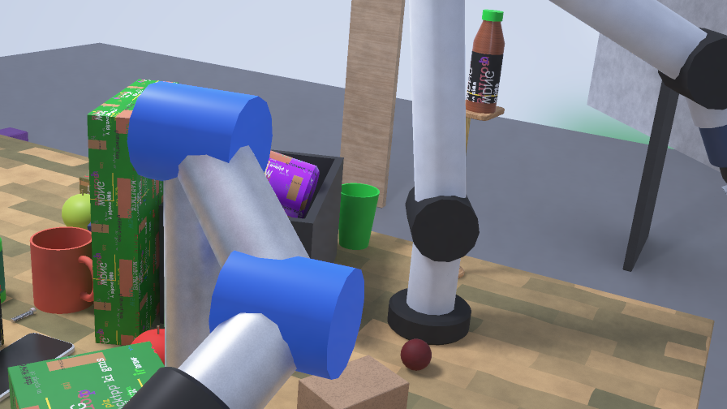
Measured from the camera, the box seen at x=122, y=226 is 0.98 metres away.
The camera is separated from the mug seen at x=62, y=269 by 1.08 metres.
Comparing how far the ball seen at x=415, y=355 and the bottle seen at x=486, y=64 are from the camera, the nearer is the ball.
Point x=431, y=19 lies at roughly 0.98 metres from the camera.
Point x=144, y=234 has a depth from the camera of 1.02 metres.
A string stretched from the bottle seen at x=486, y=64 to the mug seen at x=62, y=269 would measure 0.65 metres.
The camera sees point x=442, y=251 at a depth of 1.06 metres.
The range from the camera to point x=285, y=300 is 0.44 metres.
